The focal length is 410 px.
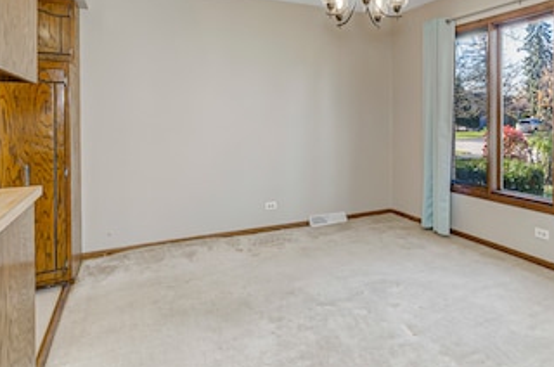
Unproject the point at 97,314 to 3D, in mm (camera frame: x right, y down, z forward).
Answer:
(-1127, 815, 3108)

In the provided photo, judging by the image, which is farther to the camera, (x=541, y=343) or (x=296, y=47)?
(x=296, y=47)

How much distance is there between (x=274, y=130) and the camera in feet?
15.6

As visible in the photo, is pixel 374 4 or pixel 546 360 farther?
pixel 374 4

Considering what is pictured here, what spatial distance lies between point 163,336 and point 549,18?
3.91 m

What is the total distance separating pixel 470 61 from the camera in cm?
413

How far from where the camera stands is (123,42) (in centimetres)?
406

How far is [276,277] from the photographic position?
355 cm

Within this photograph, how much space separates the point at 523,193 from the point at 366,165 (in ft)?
6.46

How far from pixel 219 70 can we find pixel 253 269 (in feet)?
6.86

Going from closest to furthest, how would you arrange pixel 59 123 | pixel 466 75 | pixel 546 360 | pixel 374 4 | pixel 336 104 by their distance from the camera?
pixel 546 360
pixel 374 4
pixel 59 123
pixel 466 75
pixel 336 104

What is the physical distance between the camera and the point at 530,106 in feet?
11.6

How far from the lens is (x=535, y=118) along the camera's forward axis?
11.4 ft

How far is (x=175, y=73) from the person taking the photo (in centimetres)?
428

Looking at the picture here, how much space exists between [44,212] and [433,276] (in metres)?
3.06

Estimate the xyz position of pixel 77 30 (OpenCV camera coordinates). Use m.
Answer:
(-1.64, -1.32, 3.61)

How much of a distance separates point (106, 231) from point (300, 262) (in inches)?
73.1

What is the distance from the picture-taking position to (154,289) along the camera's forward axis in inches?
135

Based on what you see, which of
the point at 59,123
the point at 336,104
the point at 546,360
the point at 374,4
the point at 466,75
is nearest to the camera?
the point at 546,360

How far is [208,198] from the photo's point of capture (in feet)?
15.1

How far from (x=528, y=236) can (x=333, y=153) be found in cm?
235

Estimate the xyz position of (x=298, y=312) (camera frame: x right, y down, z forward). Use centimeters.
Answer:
(18, 83, 294)
